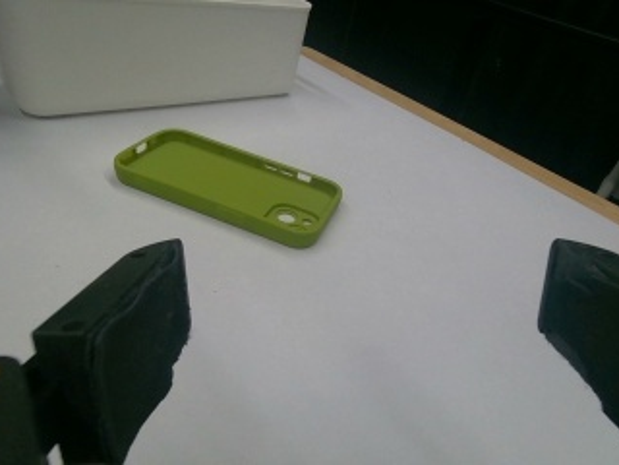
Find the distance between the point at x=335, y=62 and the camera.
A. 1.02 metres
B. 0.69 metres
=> B
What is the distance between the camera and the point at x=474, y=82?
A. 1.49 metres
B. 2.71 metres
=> A
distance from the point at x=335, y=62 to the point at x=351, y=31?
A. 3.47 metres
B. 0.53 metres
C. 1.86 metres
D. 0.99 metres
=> D
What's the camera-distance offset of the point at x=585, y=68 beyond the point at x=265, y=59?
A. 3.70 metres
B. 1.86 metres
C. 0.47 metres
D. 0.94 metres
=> D
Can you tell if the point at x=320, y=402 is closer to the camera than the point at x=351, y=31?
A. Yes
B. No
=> A
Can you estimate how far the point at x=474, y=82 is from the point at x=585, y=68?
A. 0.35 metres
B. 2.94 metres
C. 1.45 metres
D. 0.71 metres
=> A
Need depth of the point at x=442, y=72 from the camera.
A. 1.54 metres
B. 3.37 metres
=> A
